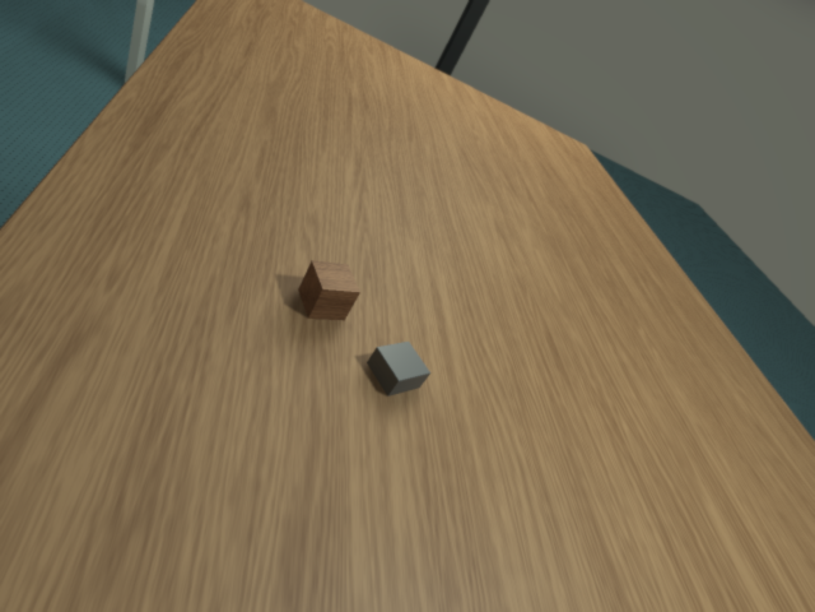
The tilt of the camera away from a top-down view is 55 deg.
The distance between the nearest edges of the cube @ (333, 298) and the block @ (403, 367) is 52 millimeters.
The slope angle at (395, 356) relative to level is 0 deg.
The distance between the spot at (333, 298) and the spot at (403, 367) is 90 millimeters.
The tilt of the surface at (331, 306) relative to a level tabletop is 90 deg.
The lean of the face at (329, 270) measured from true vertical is 90 deg.
